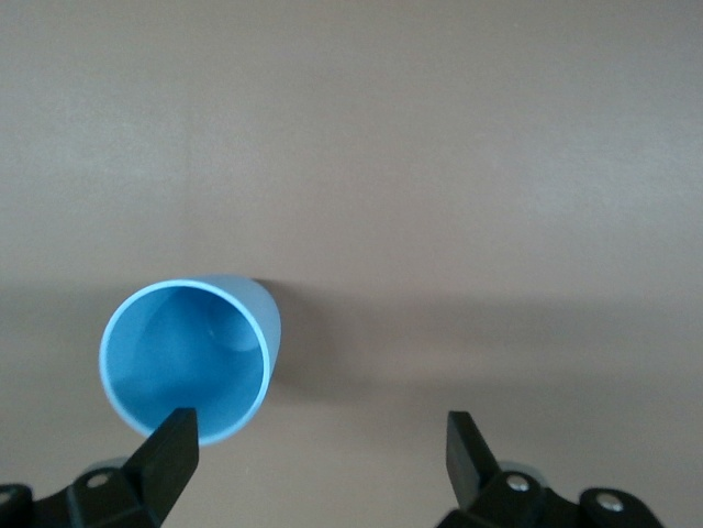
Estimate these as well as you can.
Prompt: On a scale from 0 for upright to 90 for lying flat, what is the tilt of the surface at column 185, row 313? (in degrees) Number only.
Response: 13

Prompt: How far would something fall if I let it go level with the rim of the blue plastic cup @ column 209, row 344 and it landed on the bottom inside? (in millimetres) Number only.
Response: 101

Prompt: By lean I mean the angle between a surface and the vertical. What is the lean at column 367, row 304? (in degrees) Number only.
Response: 90

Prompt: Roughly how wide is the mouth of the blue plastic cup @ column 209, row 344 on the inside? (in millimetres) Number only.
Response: 73

